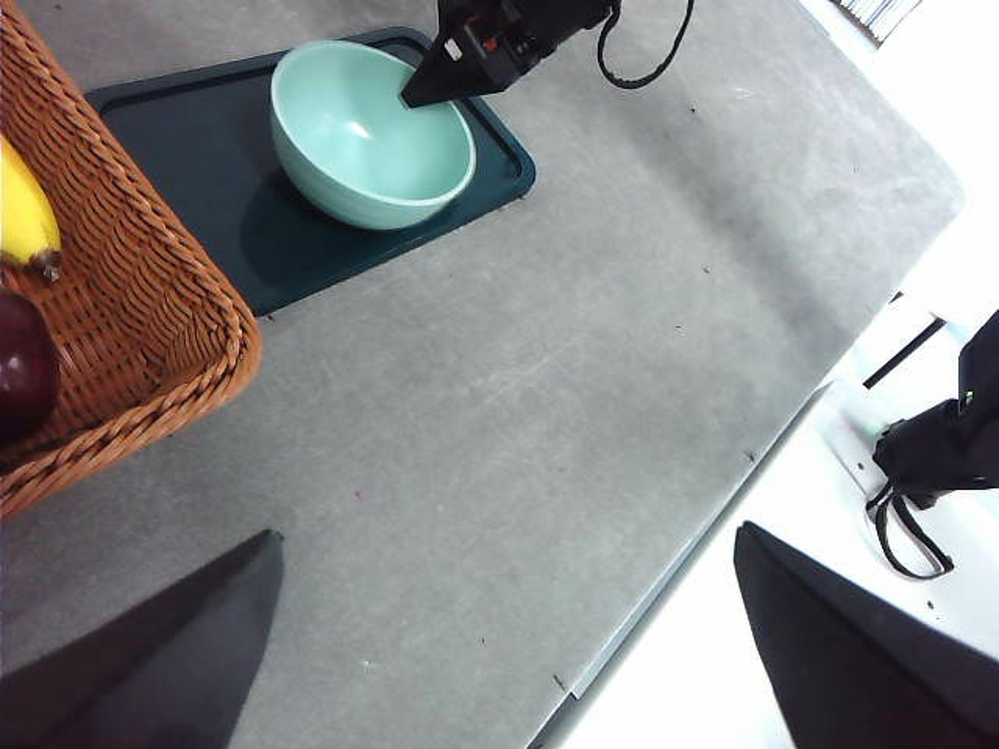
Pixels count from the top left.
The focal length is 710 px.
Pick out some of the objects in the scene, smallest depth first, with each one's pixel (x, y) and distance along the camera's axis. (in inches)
- dark red apple: [28, 353]; 10.9 in
- yellow banana: [30, 236]; 12.1 in
- brown wicker basket: [152, 339]; 13.3 in
- dark green tray: [202, 138]; 16.7 in

